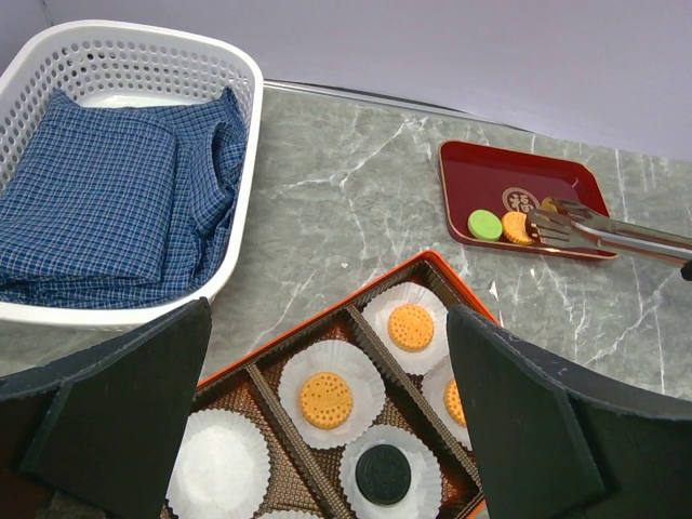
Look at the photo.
If things can only be pushed rightward in the camera's view, which of the black cookie at (x=383, y=475) or the orange cookie at (x=517, y=227) should be pushed to widen the gap between them?
Answer: the orange cookie
If you cropped rows off the bottom of the photo one at a time, which of the black cookie at (x=383, y=475) or the orange cookie at (x=517, y=227) would disappear first?
Answer: the black cookie
In a coordinate system for this image where y increases upward, would the black cookie at (x=383, y=475) get a lower y value than the green cookie at (x=484, y=225)?
Answer: yes
Suppose you stand behind the camera facing the same way. Which shoulder, left or right, is the orange cookie at (x=517, y=227) farther from?
Answer: left
Which answer, right or left, is the true side of the gripper where the green cookie at (x=484, y=225) sits in the camera view?
Answer: right
Moving straight from the camera at a steady speed, which of the black cookie at (x=383, y=475) or the orange cookie at (x=517, y=227) would be reached sooner?
Answer: the black cookie
